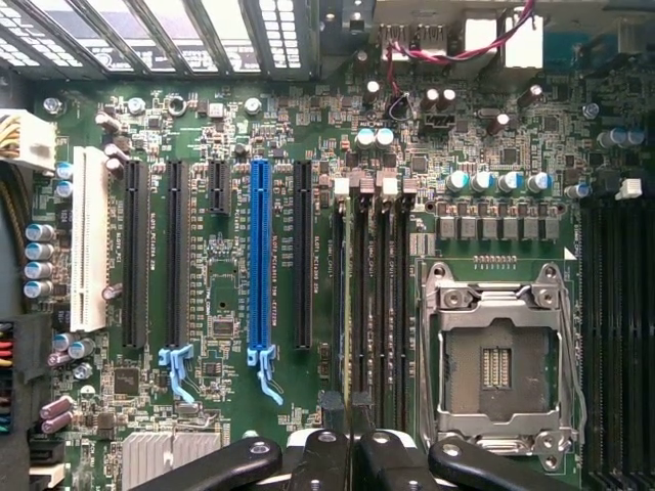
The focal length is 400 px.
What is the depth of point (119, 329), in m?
0.201
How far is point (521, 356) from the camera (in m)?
0.200
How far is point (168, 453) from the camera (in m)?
0.192
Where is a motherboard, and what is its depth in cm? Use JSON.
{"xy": [342, 253], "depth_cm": 19.8}
